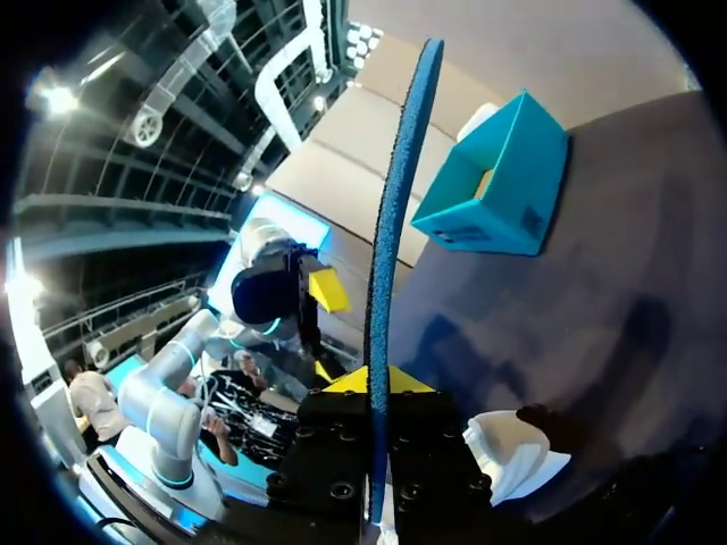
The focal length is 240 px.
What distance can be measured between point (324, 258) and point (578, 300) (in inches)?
70.45

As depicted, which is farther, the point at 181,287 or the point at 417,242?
the point at 181,287

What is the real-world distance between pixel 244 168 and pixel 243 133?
83.9 cm

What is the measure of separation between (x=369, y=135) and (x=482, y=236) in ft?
6.75

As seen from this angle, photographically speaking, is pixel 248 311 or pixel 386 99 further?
pixel 386 99

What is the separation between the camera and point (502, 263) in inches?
16.31

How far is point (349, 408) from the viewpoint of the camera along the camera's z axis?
0.07m

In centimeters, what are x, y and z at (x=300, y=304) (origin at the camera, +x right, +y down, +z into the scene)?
(-9.6, 3.1, 27.9)

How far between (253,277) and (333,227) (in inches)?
65.53

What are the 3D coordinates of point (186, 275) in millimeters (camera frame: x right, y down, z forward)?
(-4710, -94, 4451)

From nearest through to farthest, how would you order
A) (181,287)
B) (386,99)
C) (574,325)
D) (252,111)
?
(574,325) < (386,99) < (252,111) < (181,287)

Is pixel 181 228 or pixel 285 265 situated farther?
pixel 181 228

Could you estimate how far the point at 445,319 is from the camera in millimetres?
509

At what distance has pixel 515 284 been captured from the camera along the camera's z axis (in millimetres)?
356

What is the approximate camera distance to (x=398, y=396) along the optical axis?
0.08 m

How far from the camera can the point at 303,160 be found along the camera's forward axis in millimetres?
1852

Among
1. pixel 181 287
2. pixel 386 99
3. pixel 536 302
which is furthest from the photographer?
pixel 181 287

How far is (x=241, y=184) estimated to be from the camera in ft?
15.06

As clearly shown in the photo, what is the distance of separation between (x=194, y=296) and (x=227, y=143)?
3865 millimetres

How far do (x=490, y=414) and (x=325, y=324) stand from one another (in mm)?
2114

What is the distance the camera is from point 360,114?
194.0cm

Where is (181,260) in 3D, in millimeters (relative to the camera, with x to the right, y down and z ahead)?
(-4541, -426, 4071)

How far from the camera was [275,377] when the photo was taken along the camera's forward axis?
2184mm
